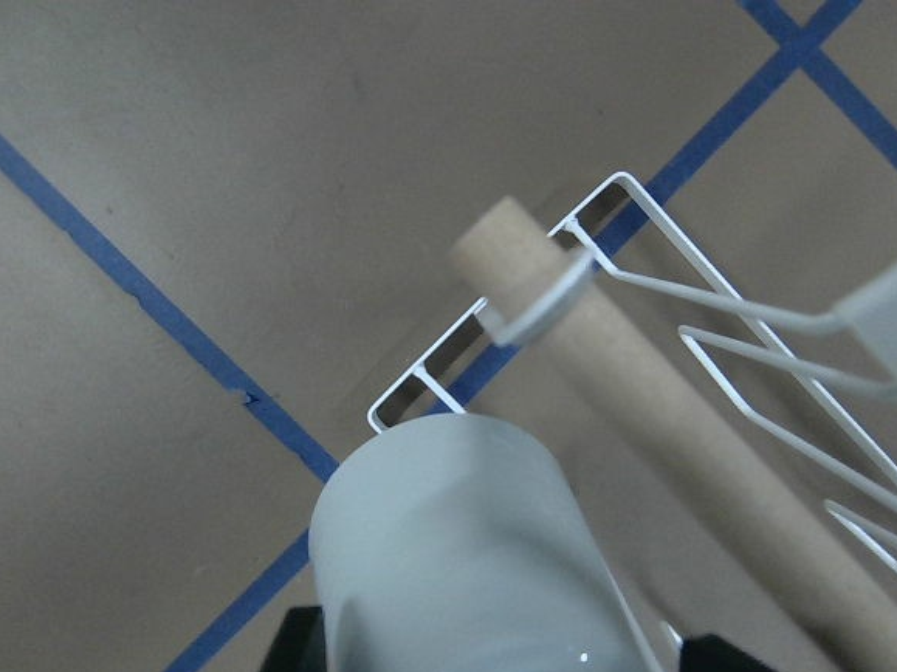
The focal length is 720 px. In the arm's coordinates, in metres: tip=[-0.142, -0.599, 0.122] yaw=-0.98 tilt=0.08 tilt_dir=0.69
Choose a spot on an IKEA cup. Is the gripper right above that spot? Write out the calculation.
IKEA cup: pixel (459, 542)
Spot straight below the gripper: (500, 630)
Error right in the picture ≈ -0.009 m
Error up in the picture ≈ 0.023 m
Picture right, in the arm's axes = (cos(yaw), sin(yaw)) = (cos(-0.98), sin(-0.98)) = (0.557, -0.830)
Picture up, in the arm's axes = (-sin(yaw), cos(yaw)) = (0.830, 0.557)
Move = error right * picture right + error up * picture up = -0.009 * (0.557, -0.830) + 0.023 * (0.830, 0.557) = (0.014, 0.020) m
New position = tip + move = (-0.142, -0.599) + (0.014, 0.020) = (-0.128, -0.579) m
Length of the move = sqrt(0.014^2 + 0.020^2) = 0.024 m
Lined up (within 0.02 m)? 0.024 >= 0.02, so no
